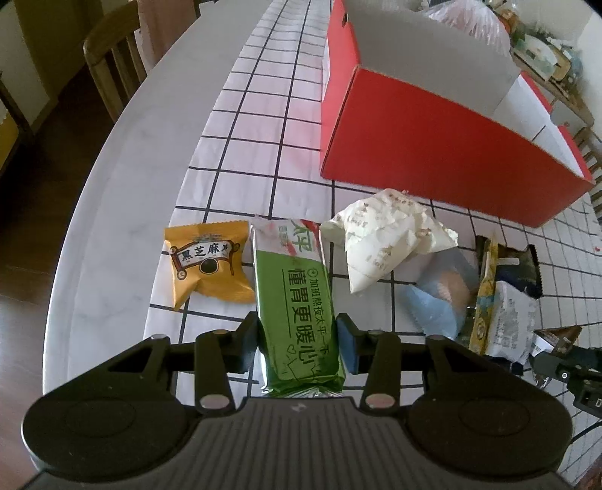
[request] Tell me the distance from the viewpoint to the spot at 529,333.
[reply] ~17.5 cm
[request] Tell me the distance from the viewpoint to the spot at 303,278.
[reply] ~14.4 cm
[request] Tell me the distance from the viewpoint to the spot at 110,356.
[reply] ~15.2 cm
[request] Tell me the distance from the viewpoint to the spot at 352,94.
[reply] ~14.7 cm
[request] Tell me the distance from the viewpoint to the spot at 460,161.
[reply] ~18.1 cm
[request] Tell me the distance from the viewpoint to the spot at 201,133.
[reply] ~23.7 cm
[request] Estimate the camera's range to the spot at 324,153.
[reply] ~20.8 cm
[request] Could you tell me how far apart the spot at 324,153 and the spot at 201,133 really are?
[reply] ~12.0 cm
